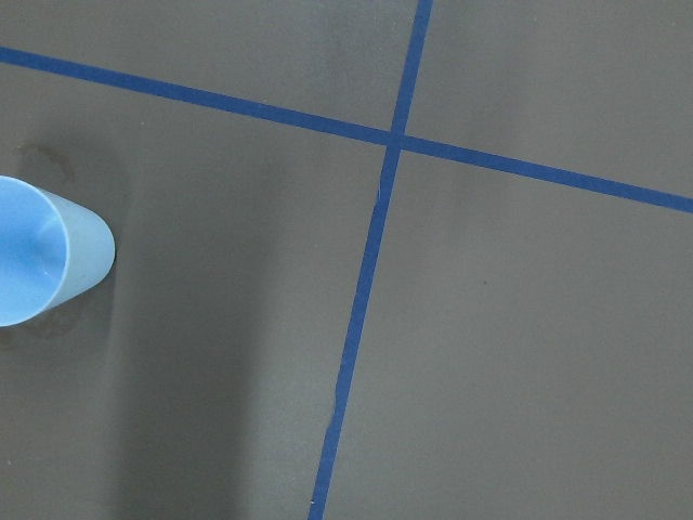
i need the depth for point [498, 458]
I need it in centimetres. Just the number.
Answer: 35.6
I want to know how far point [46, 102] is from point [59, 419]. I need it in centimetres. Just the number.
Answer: 21.5
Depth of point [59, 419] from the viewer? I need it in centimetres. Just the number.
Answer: 34.0
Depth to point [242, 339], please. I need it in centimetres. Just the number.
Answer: 34.4
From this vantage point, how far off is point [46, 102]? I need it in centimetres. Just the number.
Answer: 33.2
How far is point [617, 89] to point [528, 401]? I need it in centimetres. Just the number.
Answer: 22.9
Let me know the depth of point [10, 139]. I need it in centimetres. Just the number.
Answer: 33.2
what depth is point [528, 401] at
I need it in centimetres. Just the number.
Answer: 35.5
